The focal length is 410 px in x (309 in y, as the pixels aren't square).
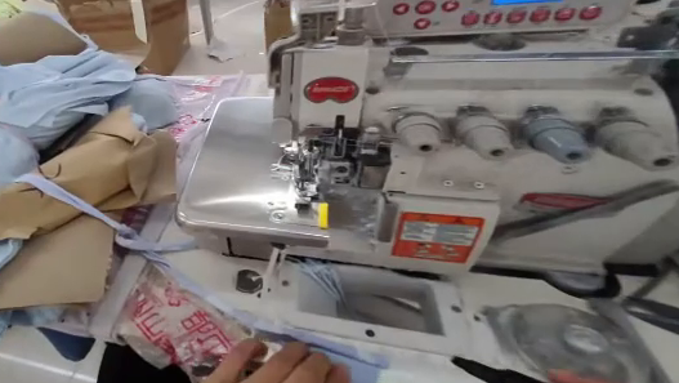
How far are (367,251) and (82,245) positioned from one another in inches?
9.73

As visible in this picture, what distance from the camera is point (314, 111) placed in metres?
0.29

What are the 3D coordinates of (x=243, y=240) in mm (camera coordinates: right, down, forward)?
(-82, 60, 379)

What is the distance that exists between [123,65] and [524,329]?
0.58 meters

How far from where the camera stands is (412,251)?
0.39m

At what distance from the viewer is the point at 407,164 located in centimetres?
32.2

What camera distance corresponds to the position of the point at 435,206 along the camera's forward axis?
35.3cm

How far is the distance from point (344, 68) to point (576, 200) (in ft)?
0.67

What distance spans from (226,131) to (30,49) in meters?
0.45

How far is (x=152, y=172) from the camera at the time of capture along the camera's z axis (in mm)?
396

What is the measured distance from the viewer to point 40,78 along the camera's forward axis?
0.40 meters

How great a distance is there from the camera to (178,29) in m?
1.89

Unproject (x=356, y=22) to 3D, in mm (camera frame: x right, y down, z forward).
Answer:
(16, -146, 272)

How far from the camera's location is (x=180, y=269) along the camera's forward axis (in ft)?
1.28

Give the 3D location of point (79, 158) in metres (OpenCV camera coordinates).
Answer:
(-0.255, -0.035, 0.364)

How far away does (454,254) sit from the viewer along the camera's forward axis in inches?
15.37
